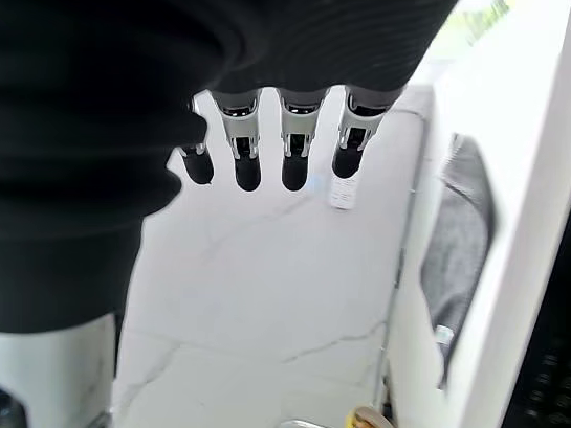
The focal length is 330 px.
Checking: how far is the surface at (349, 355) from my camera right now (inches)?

40.5 inches

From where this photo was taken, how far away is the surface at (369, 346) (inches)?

39.7 inches

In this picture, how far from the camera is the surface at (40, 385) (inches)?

2.2 inches

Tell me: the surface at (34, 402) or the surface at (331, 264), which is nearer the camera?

the surface at (34, 402)

